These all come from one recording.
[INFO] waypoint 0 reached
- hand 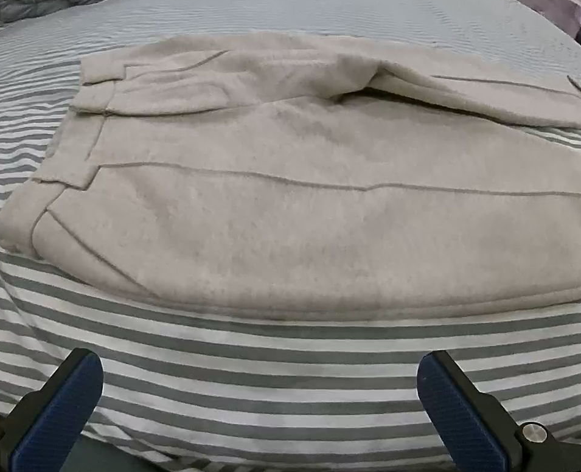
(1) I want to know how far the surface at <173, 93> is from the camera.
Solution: Roughly 362 millimeters.
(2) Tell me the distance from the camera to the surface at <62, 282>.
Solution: That's 244 millimeters.
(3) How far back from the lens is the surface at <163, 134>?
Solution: Roughly 328 millimeters from the viewpoint.
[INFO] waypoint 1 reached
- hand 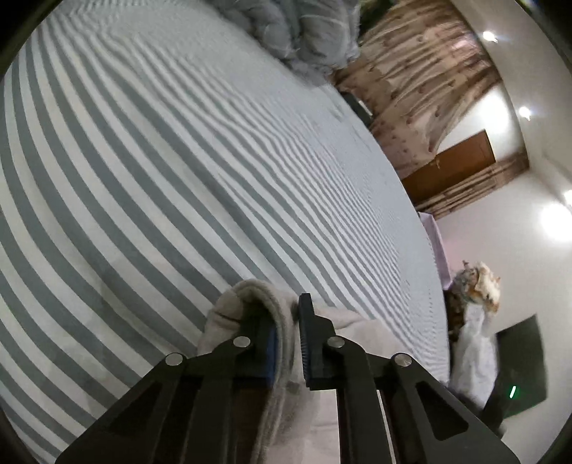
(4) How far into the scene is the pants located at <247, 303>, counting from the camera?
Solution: It's 107 millimeters away.
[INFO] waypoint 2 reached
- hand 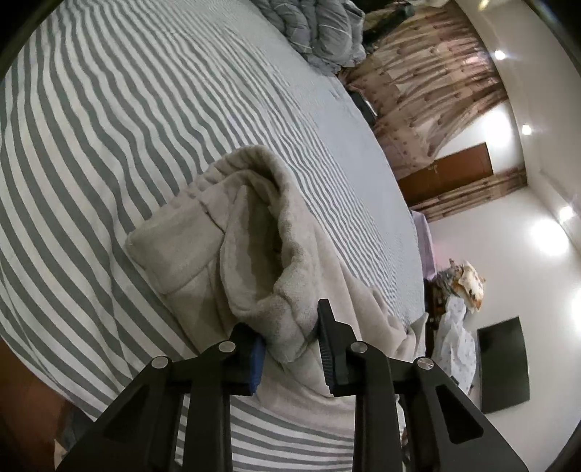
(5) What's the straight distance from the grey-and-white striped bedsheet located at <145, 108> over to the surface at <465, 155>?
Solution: Somewhere around 4088 millimeters.
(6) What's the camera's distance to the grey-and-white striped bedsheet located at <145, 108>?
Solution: Around 143 millimeters.
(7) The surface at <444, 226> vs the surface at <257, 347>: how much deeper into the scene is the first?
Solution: Roughly 3060 millimeters.
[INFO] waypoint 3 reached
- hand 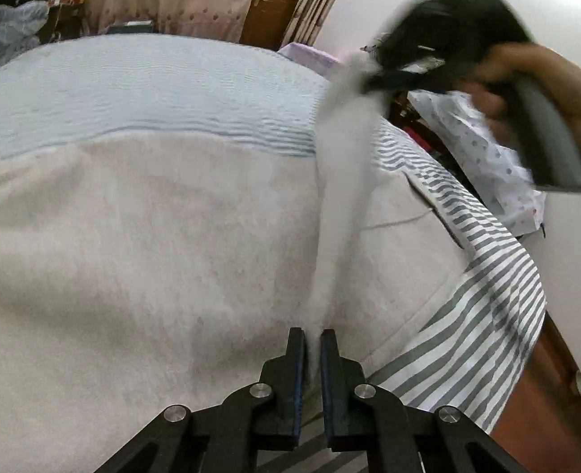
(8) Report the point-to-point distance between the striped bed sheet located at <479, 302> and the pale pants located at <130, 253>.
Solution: Estimated: 315 millimeters.
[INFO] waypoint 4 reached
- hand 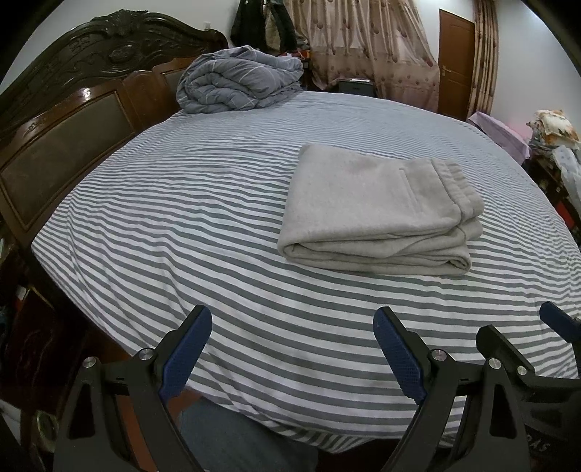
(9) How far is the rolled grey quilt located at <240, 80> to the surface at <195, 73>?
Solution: Approximately 255 millimeters.
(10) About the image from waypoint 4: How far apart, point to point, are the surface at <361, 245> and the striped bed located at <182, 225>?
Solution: Roughly 277 millimeters.
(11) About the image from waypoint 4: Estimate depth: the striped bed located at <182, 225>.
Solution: 337 millimeters.
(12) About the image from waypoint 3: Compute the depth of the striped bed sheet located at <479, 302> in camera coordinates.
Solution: 239 millimeters.
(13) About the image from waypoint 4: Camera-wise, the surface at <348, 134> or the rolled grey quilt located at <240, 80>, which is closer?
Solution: It's the surface at <348, 134>.
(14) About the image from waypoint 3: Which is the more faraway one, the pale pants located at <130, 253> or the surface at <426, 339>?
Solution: the surface at <426, 339>
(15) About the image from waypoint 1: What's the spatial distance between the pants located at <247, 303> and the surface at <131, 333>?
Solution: 61 millimeters
